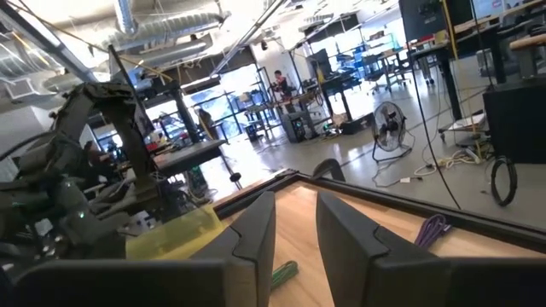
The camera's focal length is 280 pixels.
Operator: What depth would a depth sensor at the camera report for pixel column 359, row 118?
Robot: roughly 4.49 m
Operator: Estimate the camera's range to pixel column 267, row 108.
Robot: roughly 5.27 m
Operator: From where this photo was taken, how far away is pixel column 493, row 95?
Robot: roughly 1.92 m
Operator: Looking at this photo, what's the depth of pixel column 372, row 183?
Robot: roughly 2.58 m
